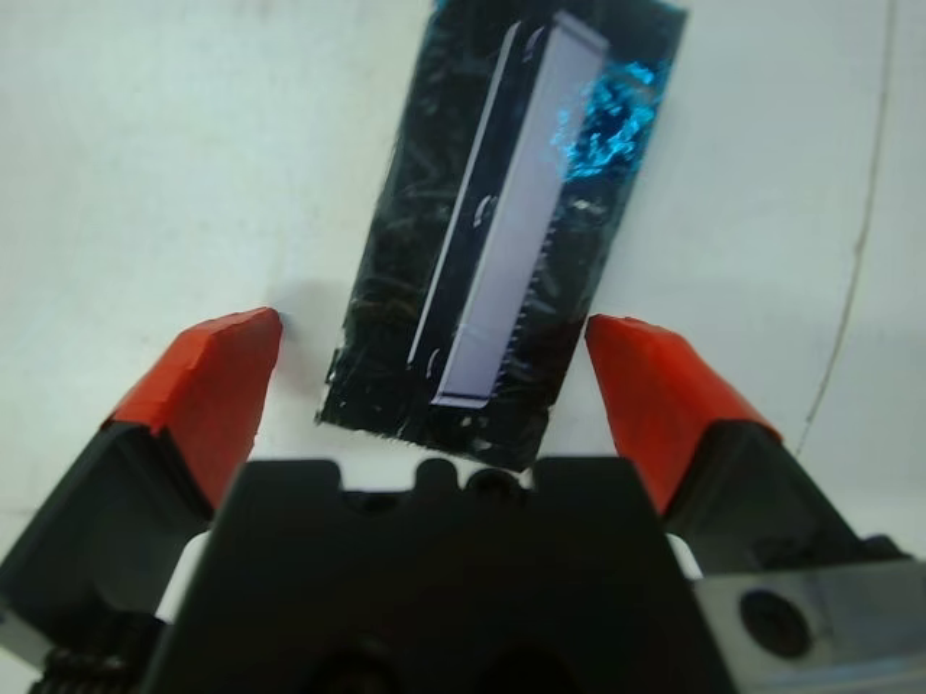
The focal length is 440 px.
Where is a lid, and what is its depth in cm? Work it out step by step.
Position in the image: (505, 233)
Opposite edges: (385, 181), (608, 245)
Apparent size = √((608 − 385)² + (245 − 181)²) = 232 px
True size ≈ 5.4 cm
Depth = focal length × true size / apparent size = 440 × 5.4 / 232 = 10.2 cm
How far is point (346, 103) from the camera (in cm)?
11.3
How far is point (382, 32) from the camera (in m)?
0.111
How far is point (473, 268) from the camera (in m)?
0.101
